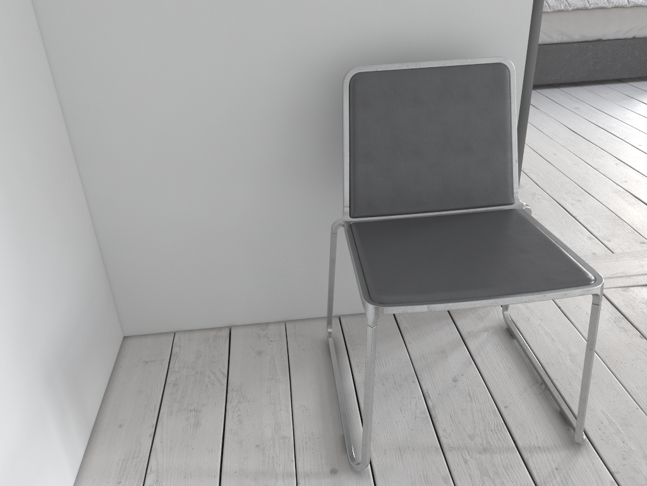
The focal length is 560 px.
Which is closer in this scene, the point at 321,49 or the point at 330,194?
the point at 321,49

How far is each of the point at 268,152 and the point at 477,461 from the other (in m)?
0.93

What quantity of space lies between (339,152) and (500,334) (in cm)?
73

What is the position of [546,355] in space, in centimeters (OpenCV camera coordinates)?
(63, 33, 159)

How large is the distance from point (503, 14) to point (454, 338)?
2.95 ft

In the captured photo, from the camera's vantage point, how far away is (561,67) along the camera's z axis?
3.99 m

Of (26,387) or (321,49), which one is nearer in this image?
(26,387)

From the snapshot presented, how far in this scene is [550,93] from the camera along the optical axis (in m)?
3.96

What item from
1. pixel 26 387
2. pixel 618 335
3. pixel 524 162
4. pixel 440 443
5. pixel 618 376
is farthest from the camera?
pixel 524 162

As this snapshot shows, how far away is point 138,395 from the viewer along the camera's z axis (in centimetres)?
152

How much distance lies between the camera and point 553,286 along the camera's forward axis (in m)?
1.09

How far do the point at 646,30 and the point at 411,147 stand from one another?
3490 mm

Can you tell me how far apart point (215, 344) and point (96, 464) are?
477 millimetres

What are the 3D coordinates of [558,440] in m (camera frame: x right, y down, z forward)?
(0.56, 0.47, 1.33)

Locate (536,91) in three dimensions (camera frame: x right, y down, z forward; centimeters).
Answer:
(153, -107, 403)

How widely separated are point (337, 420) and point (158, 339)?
65 centimetres

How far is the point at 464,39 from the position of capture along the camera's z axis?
1424 millimetres

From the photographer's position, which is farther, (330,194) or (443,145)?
(330,194)

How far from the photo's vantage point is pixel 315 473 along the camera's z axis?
1.28 m

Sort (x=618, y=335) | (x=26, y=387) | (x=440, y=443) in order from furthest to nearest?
(x=618, y=335), (x=440, y=443), (x=26, y=387)

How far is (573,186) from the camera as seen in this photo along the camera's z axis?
258cm

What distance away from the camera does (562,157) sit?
9.52ft

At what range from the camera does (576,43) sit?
3919 millimetres
